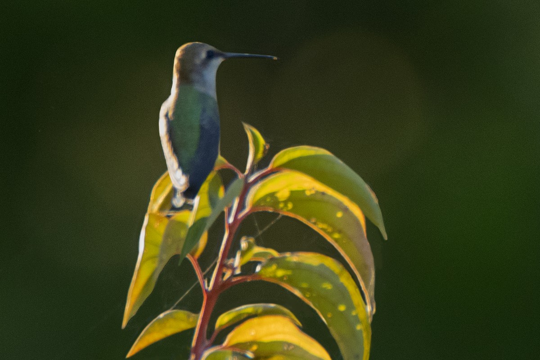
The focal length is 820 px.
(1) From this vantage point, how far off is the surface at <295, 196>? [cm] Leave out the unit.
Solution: 28.3
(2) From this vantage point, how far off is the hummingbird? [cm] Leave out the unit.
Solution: 28.7
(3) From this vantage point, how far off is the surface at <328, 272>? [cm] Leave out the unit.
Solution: 27.7
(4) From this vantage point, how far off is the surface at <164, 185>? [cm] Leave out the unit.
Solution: 29.6
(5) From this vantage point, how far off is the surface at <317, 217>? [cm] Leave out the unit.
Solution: 28.1
